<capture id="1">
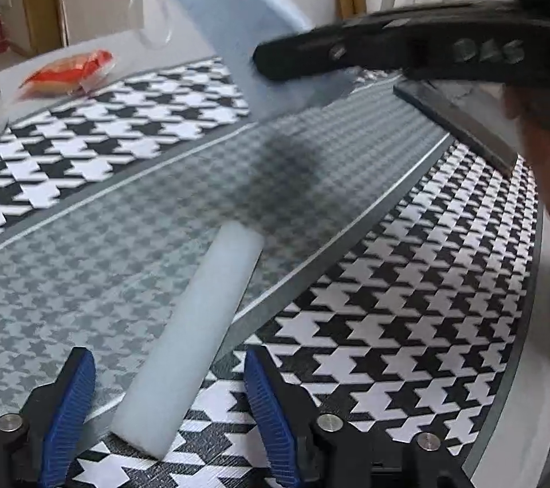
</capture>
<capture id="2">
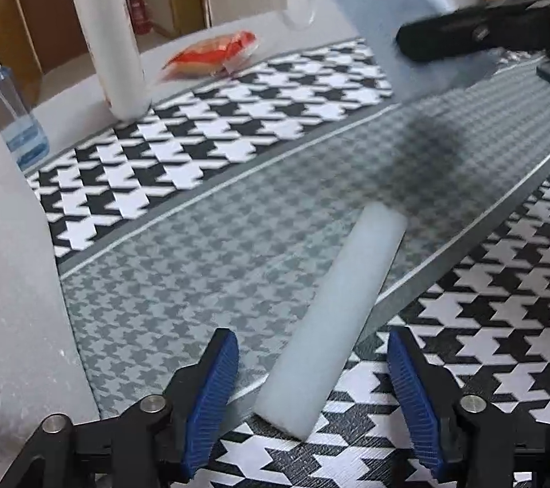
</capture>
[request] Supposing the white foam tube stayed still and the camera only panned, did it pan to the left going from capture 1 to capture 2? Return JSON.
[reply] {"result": "yes"}
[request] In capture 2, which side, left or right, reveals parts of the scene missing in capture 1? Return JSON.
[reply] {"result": "left"}
